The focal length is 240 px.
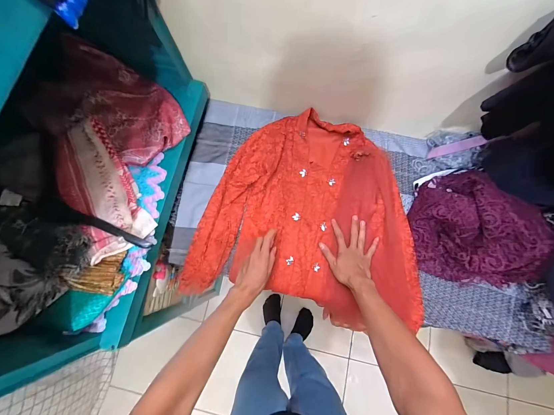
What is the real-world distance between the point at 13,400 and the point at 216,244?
850mm

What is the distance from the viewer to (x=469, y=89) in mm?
507

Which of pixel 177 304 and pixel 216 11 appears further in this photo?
pixel 177 304

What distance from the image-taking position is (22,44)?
24.9cm

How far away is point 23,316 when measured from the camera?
18.18 inches

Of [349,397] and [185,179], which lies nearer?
[185,179]

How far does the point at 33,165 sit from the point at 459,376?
192.4cm

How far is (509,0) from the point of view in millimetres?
383

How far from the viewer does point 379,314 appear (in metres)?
0.424

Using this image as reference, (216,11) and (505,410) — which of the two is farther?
(505,410)

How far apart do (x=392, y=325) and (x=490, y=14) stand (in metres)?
0.551

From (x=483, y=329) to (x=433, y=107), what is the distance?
560mm

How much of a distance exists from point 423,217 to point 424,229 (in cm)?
3.5

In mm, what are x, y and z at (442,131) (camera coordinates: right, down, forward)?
(453, -207, 652)

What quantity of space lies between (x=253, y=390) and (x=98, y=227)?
600 mm

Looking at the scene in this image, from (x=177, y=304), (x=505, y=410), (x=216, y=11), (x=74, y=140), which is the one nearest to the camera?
(x=216, y=11)

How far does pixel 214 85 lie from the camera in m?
0.689

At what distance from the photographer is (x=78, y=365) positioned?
3.333ft

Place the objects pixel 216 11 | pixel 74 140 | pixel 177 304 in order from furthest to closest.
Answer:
1. pixel 177 304
2. pixel 74 140
3. pixel 216 11

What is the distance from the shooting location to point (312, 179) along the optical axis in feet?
2.206

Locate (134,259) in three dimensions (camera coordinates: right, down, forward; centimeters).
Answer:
(-33.0, 12.1, 55.1)

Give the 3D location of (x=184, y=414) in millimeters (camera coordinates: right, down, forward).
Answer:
(-128, 287, 329)

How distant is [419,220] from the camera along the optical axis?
1.986 ft
